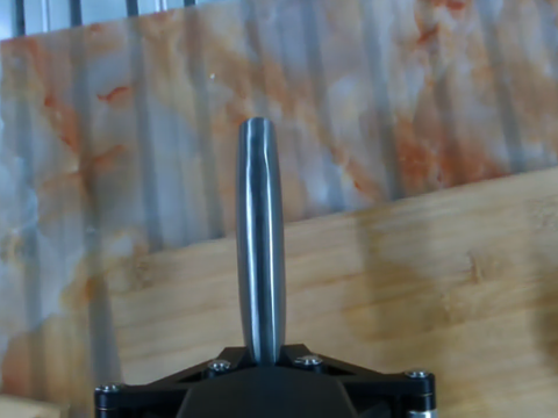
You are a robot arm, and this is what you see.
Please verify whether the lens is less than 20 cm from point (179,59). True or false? false
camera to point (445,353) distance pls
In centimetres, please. 30.9
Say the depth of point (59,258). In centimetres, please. 33.9
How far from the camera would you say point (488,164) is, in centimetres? 34.7
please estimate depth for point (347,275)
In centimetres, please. 31.8
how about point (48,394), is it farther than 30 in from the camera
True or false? false
